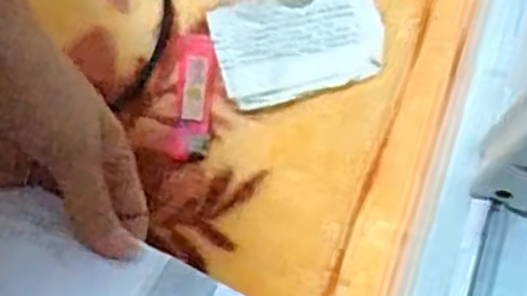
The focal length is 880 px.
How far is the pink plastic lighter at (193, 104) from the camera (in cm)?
51.8
